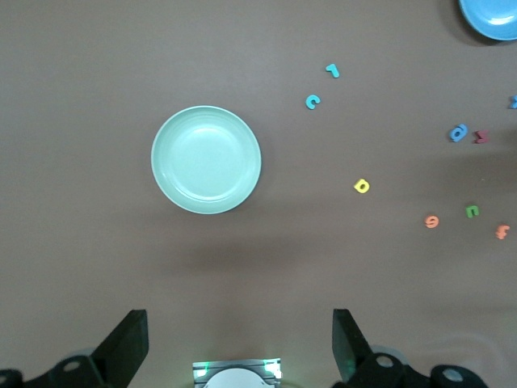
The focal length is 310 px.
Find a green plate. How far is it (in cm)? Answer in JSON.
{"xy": [205, 153], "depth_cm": 58.5}
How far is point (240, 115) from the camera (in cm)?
57.9
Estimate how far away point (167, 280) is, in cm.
64.1
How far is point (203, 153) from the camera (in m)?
0.585
